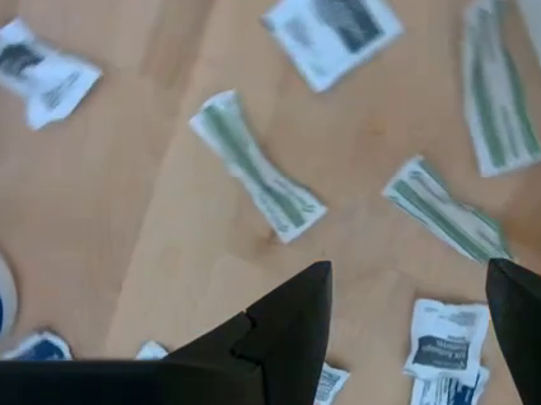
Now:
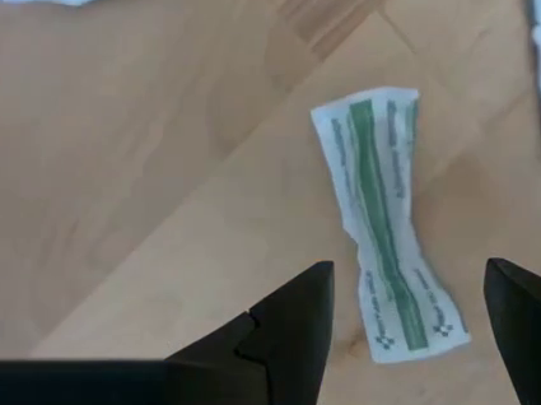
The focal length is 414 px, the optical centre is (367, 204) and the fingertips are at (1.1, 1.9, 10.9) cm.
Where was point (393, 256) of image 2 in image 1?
[260, 177]
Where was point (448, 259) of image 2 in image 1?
[296, 168]
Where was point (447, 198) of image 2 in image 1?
[276, 137]
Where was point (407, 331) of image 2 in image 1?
[291, 217]
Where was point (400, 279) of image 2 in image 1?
[271, 188]
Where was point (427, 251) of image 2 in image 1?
[281, 168]
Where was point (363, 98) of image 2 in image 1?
[209, 104]
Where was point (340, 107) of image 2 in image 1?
[201, 114]
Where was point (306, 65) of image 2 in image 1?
[175, 101]
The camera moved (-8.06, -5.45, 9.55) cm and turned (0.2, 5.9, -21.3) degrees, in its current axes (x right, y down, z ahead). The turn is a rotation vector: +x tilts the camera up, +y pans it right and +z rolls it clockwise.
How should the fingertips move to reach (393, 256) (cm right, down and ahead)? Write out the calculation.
Same point in image 1: (260, 177)
Lens distortion: small
Without the rotation = (260, 177) rotated by (-0.2, -5.9, 21.3) degrees = (232, 131)
Shift in x = 232 - 393 = -161 px
Pixels from centre = 232 - 367 = -135 px
Depth = (focal length * move right - pixels from centre * move ahead) / shift = (414 * (-8.06) - (-135) * 9.55) / (-161) = (-3336.84 - (-1289.25)) / (-161) = -2047.59 / (-161) = 12.7 cm
Right of the camera = (x - centre x) * depth / focal length = (393 - 367) * 12.7 / 414 = 0.8 cm
Down from the camera = (y - centre y) * depth / focal length = (256 - 204) * 12.7 / 414 = 1.6 cm
From the fingertips = (right, down, depth) - fingertips = (0.8, 1.6, 12.7) - (1.1, 1.9, 10.9) = (-0.3, -0.3, 1.8) cm
If I closed now, would that point be between the fingertips? no
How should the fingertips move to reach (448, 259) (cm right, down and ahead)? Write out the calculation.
Same point in image 1: (296, 168)
Lens distortion: small
Without the rotation = (296, 168) rotated by (-0.2, -5.9, 21.3) degrees = (270, 137)
Shift in x = 270 - 448 = -178 px
Pixels from centre = 270 - 367 = -97 px
Depth = (focal length * move right - pixels from centre * move ahead) / shift = (414 * (-8.06) - (-97) * 9.55) / (-178) = (-3336.84 - (-926.35)) / (-178) = -2410.49 / (-178) = 13.5 cm
Right of the camera = (x - centre x) * depth / focal length = (448 - 367) * 13.5 / 414 = 2.6 cm
Down from the camera = (y - centre y) * depth / focal length = (259 - 204) * 13.5 / 414 = 1.8 cm
From the fingertips = (right, down, depth) - fingertips = (2.6, 1.8, 13.5) - (1.1, 1.9, 10.9) = (1.5, -0.1, 2.6) cm
If I closed now, would that point be between the fingertips? no
